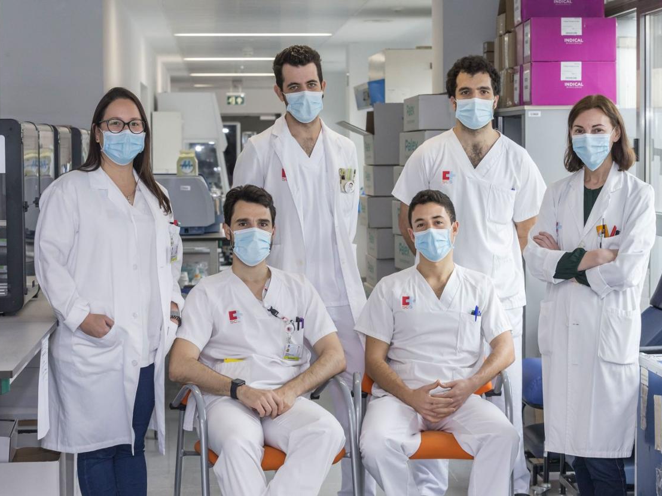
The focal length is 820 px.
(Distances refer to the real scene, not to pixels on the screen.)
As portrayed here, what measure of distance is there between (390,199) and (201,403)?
3.95m

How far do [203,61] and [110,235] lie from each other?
10763mm

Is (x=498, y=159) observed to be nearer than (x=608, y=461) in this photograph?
No

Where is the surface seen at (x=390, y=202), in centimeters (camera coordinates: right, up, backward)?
(46, 34, -626)

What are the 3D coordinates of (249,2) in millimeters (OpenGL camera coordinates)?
(-755, 2278, -7620)

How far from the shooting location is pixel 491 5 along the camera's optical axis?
17.8ft

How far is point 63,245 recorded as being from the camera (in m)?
2.53

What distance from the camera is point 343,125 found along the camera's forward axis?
6675 mm

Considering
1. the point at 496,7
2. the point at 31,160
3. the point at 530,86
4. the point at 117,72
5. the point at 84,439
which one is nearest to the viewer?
the point at 84,439

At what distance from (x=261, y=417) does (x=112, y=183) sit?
35.2 inches

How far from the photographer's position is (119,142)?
2588mm

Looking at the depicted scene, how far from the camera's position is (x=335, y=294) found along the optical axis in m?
3.08

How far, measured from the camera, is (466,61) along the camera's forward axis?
3157 millimetres

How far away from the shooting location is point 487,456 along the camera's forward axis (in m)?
2.60

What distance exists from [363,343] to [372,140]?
11.0 feet

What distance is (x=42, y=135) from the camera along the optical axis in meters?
3.16

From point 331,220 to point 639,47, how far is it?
2.49m

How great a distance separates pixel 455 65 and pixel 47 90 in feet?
10.3

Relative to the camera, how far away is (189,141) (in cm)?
1062

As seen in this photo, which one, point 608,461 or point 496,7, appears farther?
point 496,7

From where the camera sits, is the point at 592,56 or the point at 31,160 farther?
the point at 592,56

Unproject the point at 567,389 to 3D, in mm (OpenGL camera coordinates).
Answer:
(790, -474, -2729)

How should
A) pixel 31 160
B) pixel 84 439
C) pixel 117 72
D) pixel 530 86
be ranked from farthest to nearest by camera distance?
1. pixel 117 72
2. pixel 530 86
3. pixel 31 160
4. pixel 84 439
